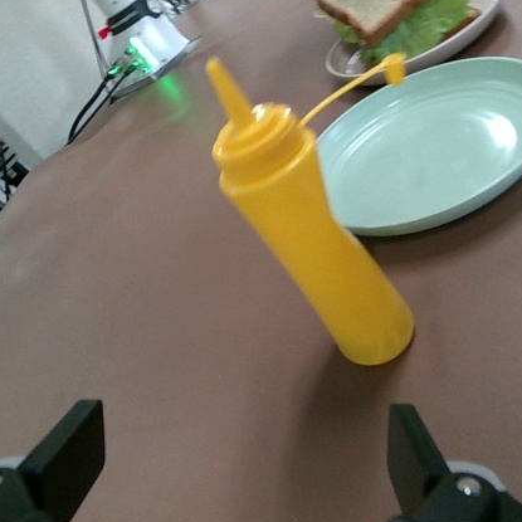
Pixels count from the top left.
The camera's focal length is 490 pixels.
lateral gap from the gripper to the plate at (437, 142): Right 13.5 centimeters
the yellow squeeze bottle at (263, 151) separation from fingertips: 9.3 centimeters
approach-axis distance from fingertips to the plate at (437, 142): 23.1 centimeters
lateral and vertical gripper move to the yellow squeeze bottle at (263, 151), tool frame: Right 0.4 centimeters, up 8.9 centimeters
